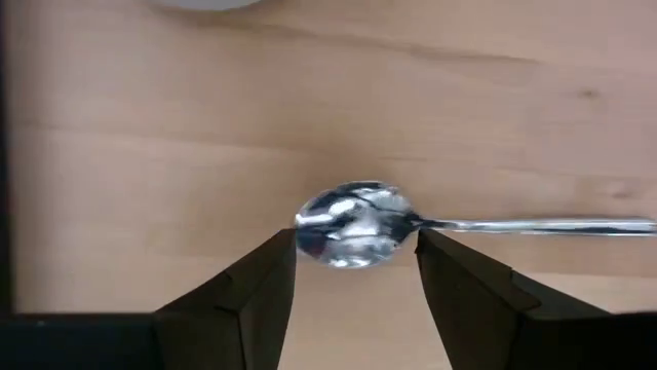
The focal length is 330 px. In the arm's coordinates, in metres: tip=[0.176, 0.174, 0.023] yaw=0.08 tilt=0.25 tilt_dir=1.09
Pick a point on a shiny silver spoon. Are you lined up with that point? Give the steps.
Shiny silver spoon: pixel (353, 223)
Where the gripper would land: (353, 235)
Error right in the picture: about 0.000 m
Error up in the picture: about 0.005 m
Picture right, in the arm's axes = (cos(yaw), sin(yaw)) = (cos(0.08), sin(0.08)) = (0.997, 0.080)
Picture up, in the arm's axes = (-sin(yaw), cos(yaw)) = (-0.080, 0.997)
Move = error right * picture right + error up * picture up = 0.000 * (0.997, 0.080) + 0.005 * (-0.080, 0.997) = (0.000, 0.005) m
New position = tip + move = (0.176, 0.174) + (0.000, 0.005) = (0.176, 0.179) m
Distance to move = sqrt(0.000^2 + 0.005^2) = 0.005 m
Lined up (within 0.02 m)? 0.005 < 0.02, so yes
